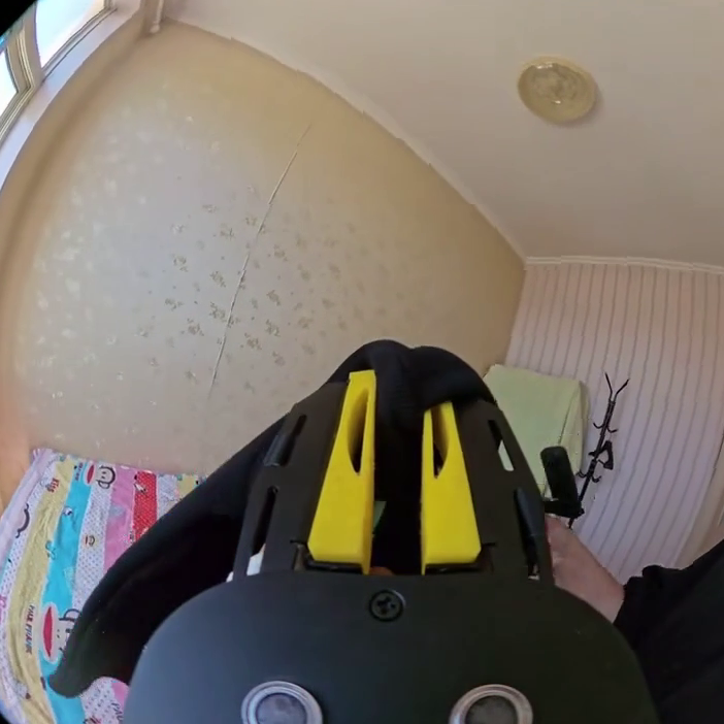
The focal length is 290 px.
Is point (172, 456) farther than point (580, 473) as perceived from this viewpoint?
No

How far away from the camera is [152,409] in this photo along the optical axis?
1346 millimetres

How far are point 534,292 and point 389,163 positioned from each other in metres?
2.067

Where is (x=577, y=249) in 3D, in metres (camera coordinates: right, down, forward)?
(2.158, -1.210, 2.341)

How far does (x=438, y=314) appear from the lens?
2282 millimetres

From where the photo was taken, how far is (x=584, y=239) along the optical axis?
216.2cm

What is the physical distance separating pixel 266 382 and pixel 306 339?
0.347 m

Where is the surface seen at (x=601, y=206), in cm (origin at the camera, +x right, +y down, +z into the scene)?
(190.4, -133.1, 166.8)

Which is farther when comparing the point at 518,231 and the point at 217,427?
the point at 518,231

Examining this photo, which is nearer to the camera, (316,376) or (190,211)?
(190,211)

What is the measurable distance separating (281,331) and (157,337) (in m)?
0.690

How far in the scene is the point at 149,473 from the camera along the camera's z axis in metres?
1.298

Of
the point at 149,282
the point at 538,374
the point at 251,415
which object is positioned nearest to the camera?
the point at 149,282

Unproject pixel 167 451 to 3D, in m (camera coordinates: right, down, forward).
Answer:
(-1.110, 0.475, 1.407)

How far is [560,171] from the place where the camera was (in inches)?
61.17

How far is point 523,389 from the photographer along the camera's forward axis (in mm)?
2442

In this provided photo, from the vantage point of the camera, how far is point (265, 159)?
4.594 feet

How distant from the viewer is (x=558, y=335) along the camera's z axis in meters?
2.464

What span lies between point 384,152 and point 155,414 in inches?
85.66

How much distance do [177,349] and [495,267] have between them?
2.694 meters

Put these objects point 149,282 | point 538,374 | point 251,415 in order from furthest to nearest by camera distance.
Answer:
1. point 538,374
2. point 251,415
3. point 149,282

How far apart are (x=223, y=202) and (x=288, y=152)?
0.489m

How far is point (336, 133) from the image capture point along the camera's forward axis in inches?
61.64
